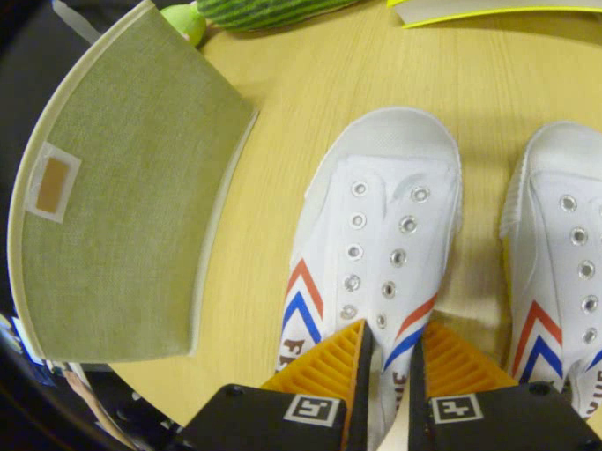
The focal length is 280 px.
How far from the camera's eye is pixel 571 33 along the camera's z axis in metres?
0.113

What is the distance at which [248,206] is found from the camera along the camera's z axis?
0.224 m

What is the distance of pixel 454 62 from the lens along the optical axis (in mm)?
178

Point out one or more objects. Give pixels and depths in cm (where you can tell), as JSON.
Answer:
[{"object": "round wooden table", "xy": [486, 80], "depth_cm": 16.0}, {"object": "storage box", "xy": [115, 203]}]

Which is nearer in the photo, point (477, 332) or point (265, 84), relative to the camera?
point (477, 332)

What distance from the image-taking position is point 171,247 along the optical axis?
0.731ft

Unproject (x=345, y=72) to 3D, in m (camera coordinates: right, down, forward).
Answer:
(0.031, -0.160, 0.223)

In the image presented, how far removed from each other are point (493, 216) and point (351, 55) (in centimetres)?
21.9

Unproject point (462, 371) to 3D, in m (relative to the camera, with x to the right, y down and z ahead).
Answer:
(0.054, 0.065, 0.080)

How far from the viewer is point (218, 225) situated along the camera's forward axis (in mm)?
237

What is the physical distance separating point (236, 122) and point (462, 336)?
0.875ft

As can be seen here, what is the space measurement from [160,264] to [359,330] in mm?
173

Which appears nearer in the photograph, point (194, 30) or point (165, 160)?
point (165, 160)

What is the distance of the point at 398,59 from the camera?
0.204 metres

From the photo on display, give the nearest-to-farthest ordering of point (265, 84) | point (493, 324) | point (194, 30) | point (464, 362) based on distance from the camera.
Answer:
point (464, 362) < point (493, 324) < point (265, 84) < point (194, 30)

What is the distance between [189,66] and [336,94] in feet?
0.434

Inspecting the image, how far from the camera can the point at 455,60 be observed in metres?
0.178

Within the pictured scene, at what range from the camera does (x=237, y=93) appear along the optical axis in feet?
0.772
